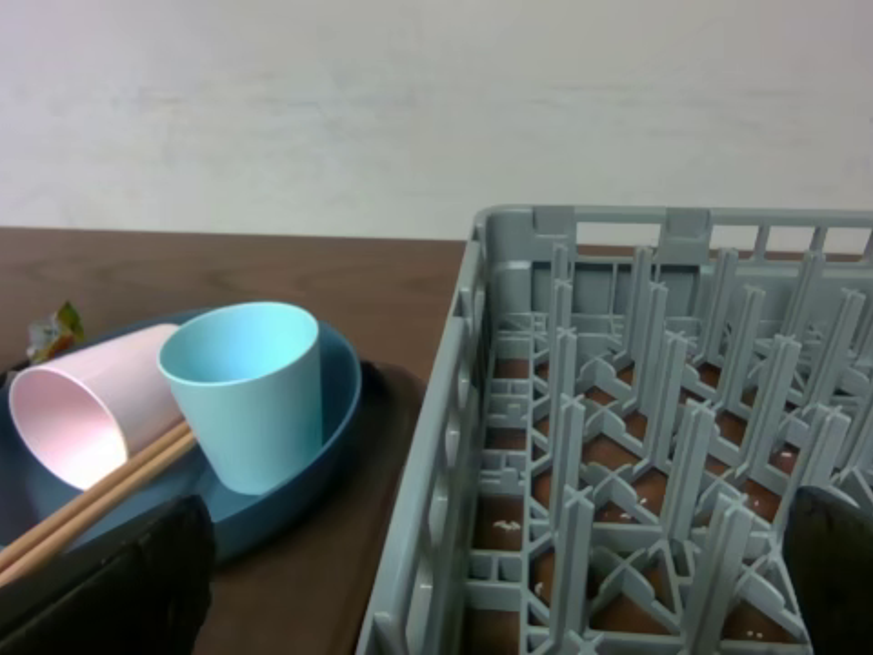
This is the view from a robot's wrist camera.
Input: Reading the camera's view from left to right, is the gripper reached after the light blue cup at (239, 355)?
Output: yes
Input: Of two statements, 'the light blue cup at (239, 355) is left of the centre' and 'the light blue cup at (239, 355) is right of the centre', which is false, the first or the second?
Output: the second
